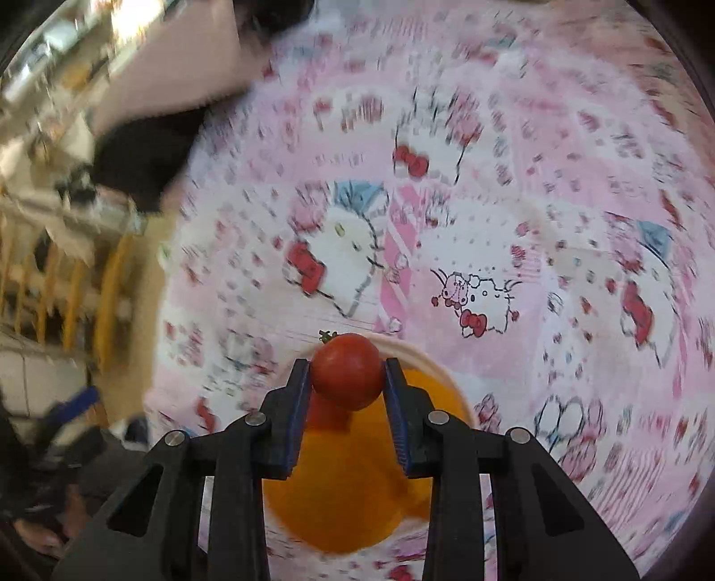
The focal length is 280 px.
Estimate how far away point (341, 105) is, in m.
0.28
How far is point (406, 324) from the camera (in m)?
0.23
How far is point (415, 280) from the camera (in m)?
0.23
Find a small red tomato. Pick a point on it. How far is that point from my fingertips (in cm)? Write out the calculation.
Where the fingertips would meet: pixel (348, 372), depth ~ 12.9 cm
Small red tomato: pixel (346, 369), depth ~ 10.7 cm
Forward = object depth - fingertip depth = 10.7 - 12.9 = -2.2 cm
Right of the fingertips ~ -0.1 cm
Down from the fingertips ~ -0.8 cm
Distance = sqrt(forward**2 + right**2 + down**2) = sqrt((-2.2)**2 + (-0.1)**2 + (-0.8)**2) = 2.3 cm
